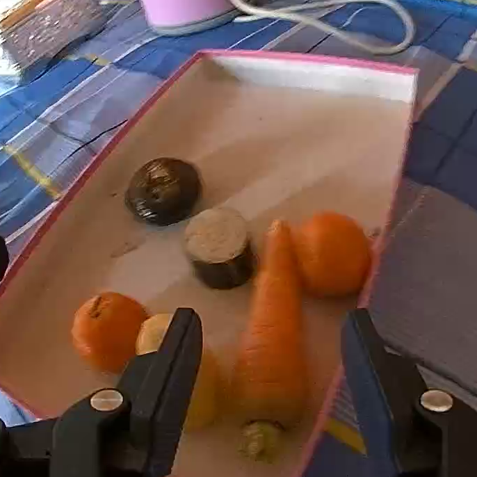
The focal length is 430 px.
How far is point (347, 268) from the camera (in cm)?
19.0
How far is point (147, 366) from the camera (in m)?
0.088
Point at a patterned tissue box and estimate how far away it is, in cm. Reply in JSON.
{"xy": [51, 14], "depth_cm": 48.6}
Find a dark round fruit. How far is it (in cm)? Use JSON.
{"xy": [163, 190], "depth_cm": 24.8}
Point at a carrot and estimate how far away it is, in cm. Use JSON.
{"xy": [273, 345], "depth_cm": 17.1}
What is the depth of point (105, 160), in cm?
28.1
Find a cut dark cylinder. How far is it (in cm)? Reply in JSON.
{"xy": [219, 247], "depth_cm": 21.1}
